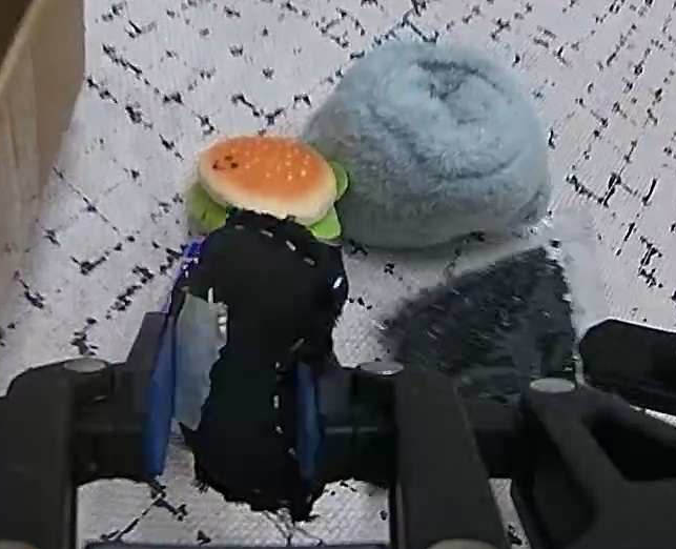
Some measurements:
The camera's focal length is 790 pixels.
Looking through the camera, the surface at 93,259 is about 0.28 metres away.
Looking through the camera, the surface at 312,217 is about 0.27 metres away.
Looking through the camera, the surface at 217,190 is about 0.27 metres away.
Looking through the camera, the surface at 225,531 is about 0.23 metres away.
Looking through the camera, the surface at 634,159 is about 0.39 metres away.
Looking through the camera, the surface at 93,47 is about 0.33 metres away.
